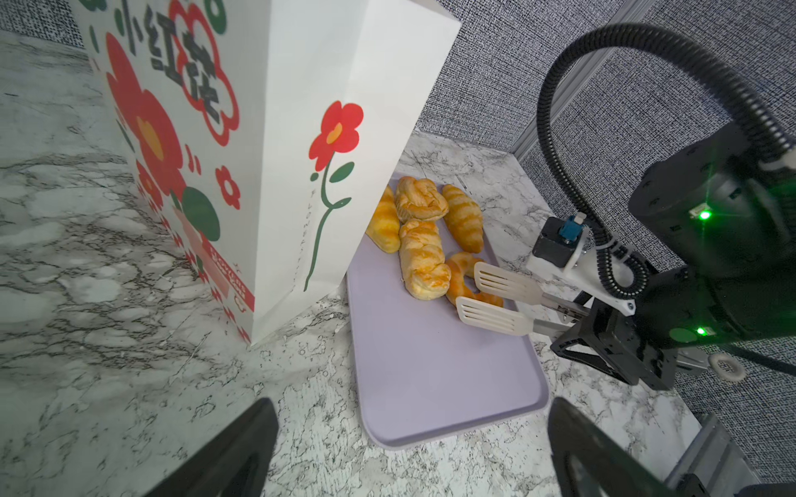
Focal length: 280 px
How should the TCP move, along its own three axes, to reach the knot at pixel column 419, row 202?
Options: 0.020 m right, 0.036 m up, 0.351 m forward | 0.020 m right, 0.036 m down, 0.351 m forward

0.020 m right, 0.036 m down, 0.351 m forward

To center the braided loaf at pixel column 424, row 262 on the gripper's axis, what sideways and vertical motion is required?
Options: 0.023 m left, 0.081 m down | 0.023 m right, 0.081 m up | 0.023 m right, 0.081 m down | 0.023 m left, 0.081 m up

0.023 m right, 0.081 m down

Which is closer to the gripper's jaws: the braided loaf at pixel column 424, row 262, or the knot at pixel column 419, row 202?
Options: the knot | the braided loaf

the braided loaf

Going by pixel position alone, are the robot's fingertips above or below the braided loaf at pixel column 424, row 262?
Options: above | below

below

